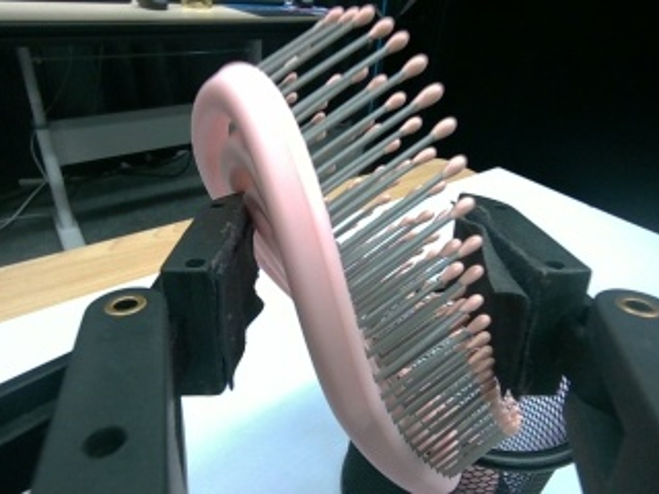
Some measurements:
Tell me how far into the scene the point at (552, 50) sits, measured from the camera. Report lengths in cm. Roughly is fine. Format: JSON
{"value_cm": 101}
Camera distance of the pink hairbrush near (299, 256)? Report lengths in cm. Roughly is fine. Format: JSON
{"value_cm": 7}
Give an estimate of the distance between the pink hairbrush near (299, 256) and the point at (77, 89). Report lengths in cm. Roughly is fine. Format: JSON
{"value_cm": 168}
